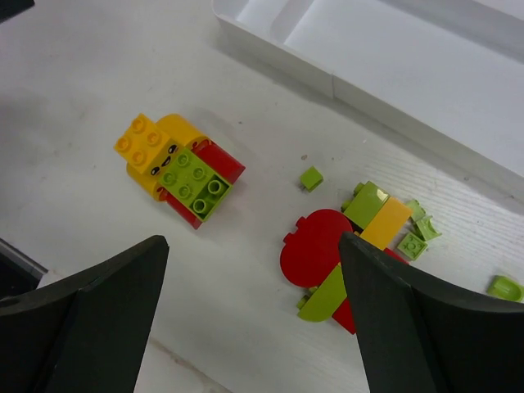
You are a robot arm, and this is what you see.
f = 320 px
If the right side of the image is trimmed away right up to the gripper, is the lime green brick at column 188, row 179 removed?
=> No.
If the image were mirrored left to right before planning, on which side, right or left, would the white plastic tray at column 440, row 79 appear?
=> Left.
